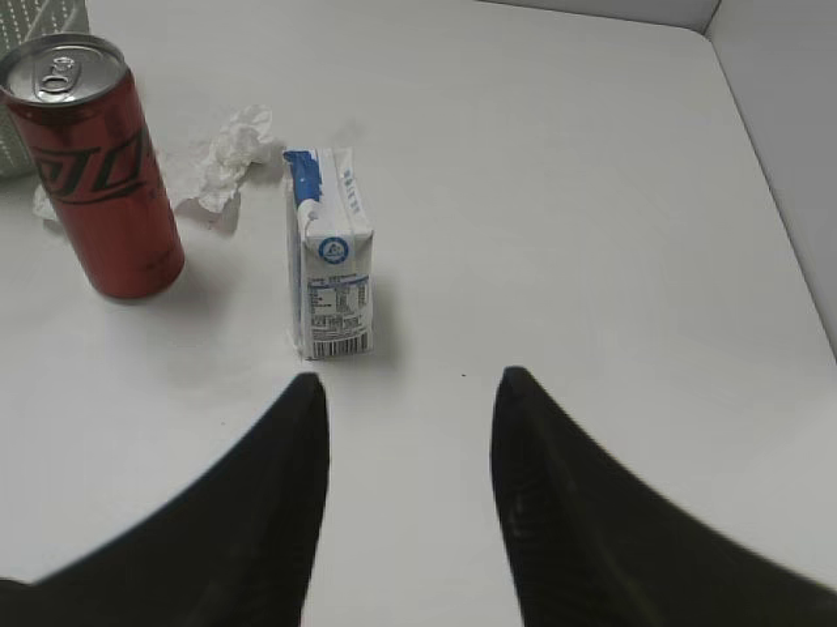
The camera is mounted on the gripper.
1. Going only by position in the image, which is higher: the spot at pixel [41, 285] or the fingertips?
the spot at pixel [41, 285]
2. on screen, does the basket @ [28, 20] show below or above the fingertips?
above
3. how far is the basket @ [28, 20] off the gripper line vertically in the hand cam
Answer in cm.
up 5.9
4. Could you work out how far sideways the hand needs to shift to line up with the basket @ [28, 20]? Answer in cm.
left 24.9
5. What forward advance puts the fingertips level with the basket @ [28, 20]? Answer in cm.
37.0
